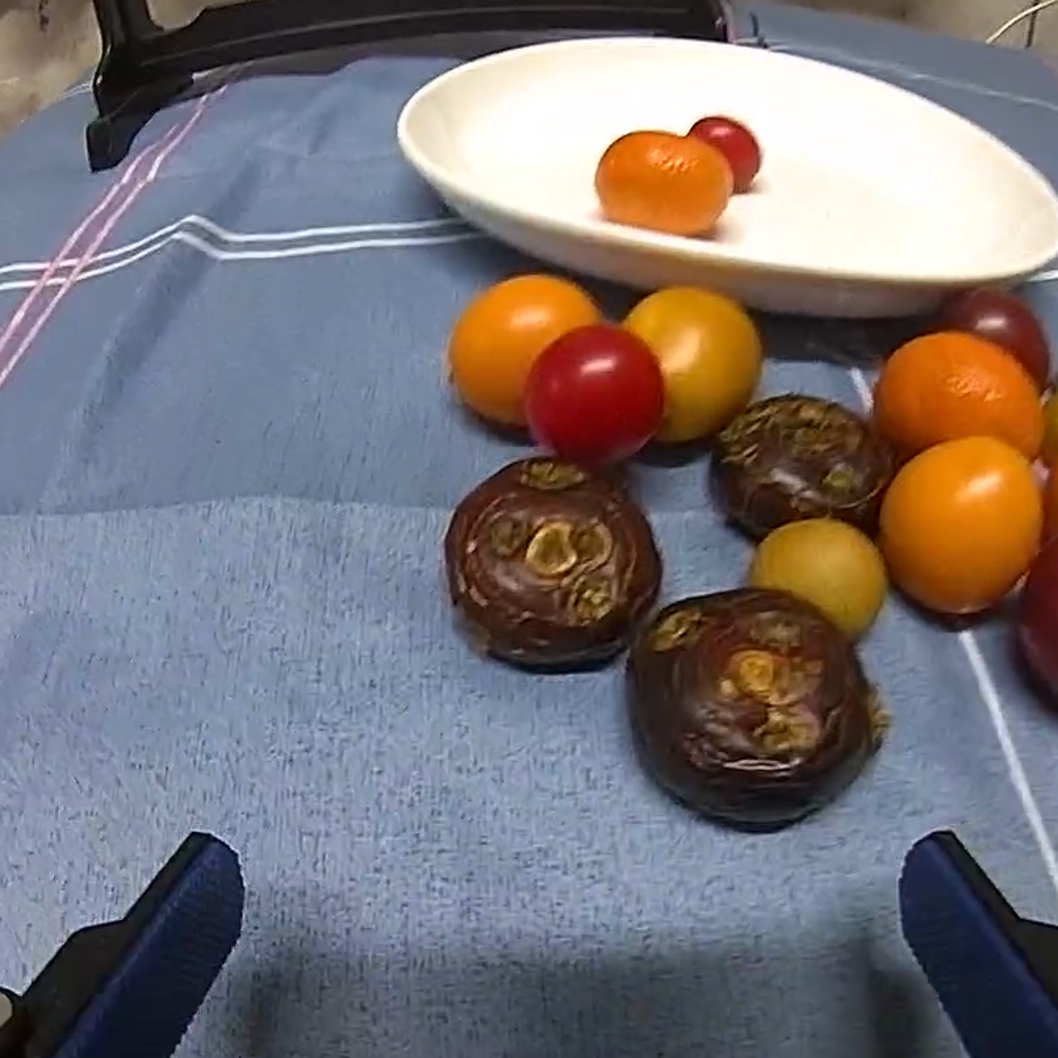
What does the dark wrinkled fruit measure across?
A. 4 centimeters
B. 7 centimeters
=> A. 4 centimeters
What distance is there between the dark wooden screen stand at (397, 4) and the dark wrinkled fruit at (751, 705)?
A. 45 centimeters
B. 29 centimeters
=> A. 45 centimeters
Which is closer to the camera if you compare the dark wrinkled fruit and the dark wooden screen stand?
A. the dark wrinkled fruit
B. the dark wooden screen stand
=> A. the dark wrinkled fruit
